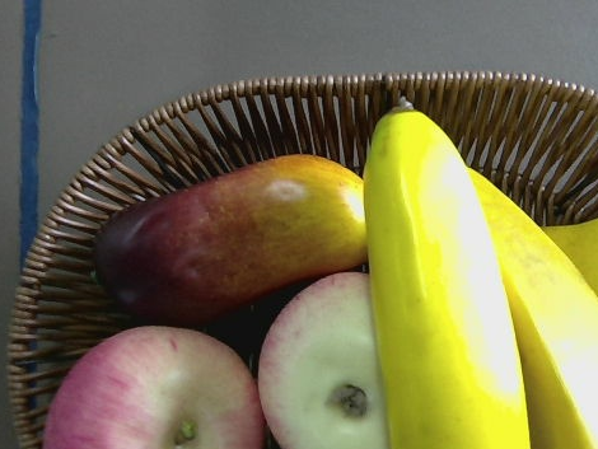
<question>Depth to the spot at [37, 239], please. Roughly is fine. Don't use digits.</question>
<answer>Two hundred fifty-five millimetres.</answer>
<question>If you measured straight from the spot at [424, 41] to the spot at [121, 337] with a ruler, what would you get? Roughly is fine. Don't use digits.</question>
<answer>One hundred ninety-three millimetres.</answer>
<question>Would the spot at [121, 337] be farther from the viewpoint than the spot at [552, 215]? (Y/N)</question>
<answer>N.</answer>
<question>the depth at the spot at [501, 4]? Roughly is fine. Don't use digits.</question>
<answer>Two hundred eighty-one millimetres.</answer>
<question>how far the spot at [443, 107] from the spot at [237, 299]
Roughly is fine. Don't use digits.</question>
<answer>One hundred eighteen millimetres.</answer>
